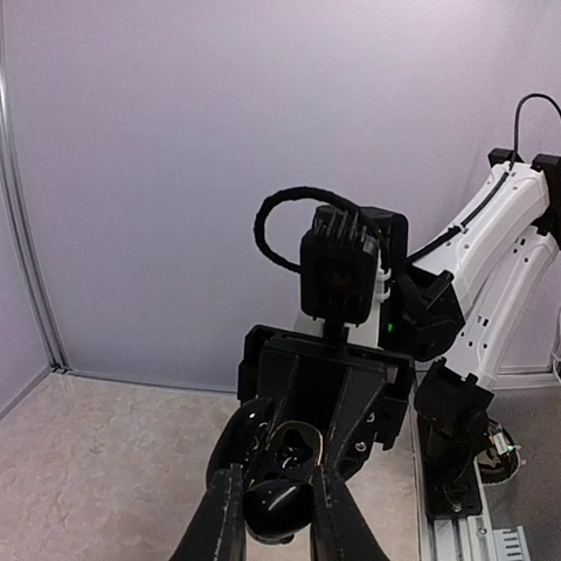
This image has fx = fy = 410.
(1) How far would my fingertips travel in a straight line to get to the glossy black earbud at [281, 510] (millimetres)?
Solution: 10 mm
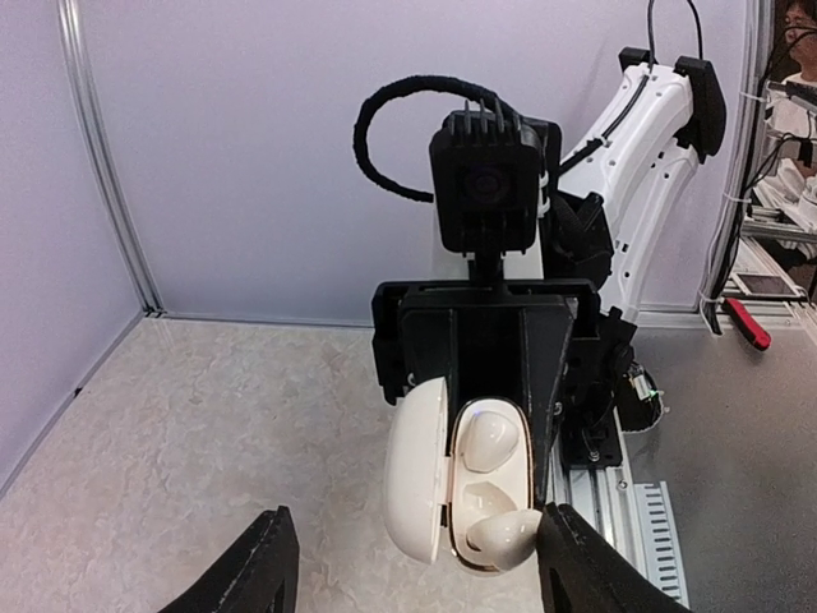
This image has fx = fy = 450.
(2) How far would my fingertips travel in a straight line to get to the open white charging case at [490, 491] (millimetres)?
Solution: 28 mm
